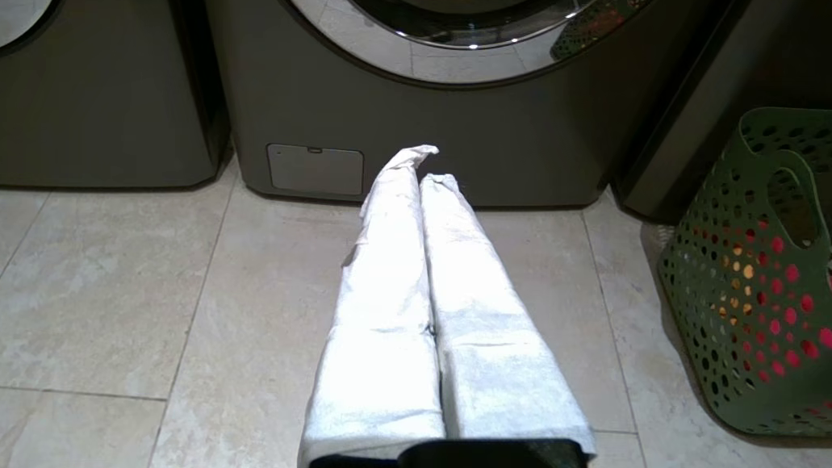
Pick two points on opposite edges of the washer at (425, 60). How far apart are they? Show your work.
Physical span ~ 67.4 cm
Opposite edges: (219, 60), (678, 60)
Apparent span = 678 - 219 = 459 px
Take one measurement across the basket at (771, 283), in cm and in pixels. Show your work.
Physical span ~ 45.3 cm
Opposite edges: (771, 107), (771, 434)
Apparent span = 434 - 107 = 327 px
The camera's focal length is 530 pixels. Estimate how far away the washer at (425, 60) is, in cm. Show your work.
Depth = focal length * physical span / apparent span = 530 * 67.4 / 459 = 77.8 cm
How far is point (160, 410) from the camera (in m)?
0.751
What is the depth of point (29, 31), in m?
0.730
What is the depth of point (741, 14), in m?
0.701
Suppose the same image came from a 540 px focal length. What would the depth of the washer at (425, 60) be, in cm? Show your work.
Depth = focal length * physical span / apparent span = 540 * 67.4 / 459 = 79.3 cm
